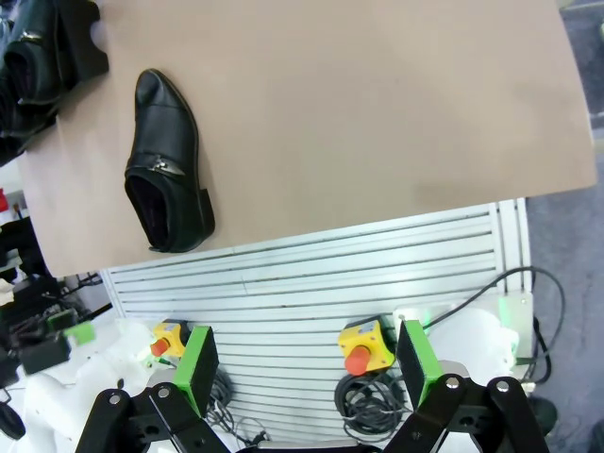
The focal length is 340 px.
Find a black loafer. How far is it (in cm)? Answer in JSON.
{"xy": [173, 209], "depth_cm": 41.9}
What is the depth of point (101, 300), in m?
2.375
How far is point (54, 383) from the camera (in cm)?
60.4
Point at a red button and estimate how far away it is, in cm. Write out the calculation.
Position in the image: (357, 362)
Edges: (353, 375), (361, 346)
Size in pixels = sqrt((361 - 353)^2 + (375 - 346)^2) = 30 px
Physical size: about 4.9 cm
Depth = focal length * physical size / size in pixels = 340 * 4.9 / 30 = 55.5 cm
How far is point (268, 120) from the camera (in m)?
0.414
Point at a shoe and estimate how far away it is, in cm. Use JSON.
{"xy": [51, 54], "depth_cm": 39.2}
